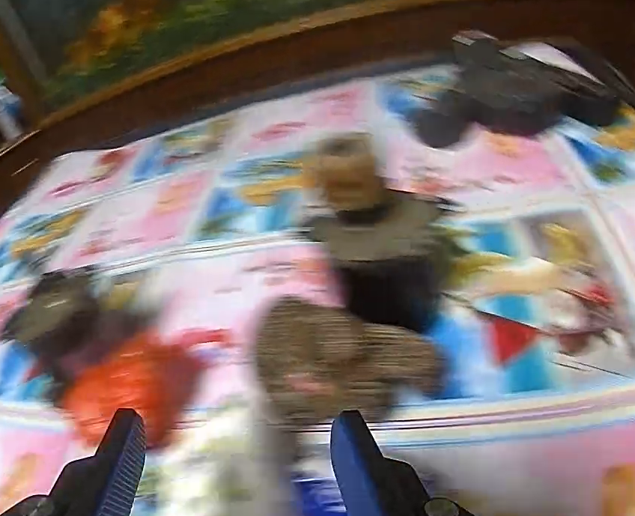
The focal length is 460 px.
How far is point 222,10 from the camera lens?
3.831 ft

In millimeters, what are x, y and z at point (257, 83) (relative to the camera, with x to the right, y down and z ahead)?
(-153, -488, 1213)

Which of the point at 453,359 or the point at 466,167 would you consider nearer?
the point at 453,359

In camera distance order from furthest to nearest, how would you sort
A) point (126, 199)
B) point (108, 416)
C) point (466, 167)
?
point (126, 199) → point (466, 167) → point (108, 416)

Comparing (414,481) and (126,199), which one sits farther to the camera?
(126,199)

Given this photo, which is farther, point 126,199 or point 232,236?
point 126,199

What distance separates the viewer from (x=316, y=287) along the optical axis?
270 mm

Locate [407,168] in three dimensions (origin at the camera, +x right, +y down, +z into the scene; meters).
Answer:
(0.071, -0.069, 0.347)

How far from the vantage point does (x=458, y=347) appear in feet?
0.691

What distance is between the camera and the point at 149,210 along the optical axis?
1.370 ft

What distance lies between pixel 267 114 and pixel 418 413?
427mm

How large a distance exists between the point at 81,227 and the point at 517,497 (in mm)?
457

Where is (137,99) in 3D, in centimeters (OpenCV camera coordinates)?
(-52.3, -49.2, 125.7)

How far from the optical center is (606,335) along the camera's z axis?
188mm

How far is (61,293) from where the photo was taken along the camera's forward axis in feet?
0.763

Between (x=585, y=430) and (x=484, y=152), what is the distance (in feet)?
0.771

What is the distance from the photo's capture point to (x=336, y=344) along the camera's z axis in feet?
0.578

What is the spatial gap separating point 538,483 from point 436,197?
204 mm

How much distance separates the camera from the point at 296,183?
37.3 centimetres

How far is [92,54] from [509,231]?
1.405 m

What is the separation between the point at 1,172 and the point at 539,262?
1.636 meters

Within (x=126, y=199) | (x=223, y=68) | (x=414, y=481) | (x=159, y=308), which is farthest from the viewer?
(x=223, y=68)

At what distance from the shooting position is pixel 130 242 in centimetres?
38.2
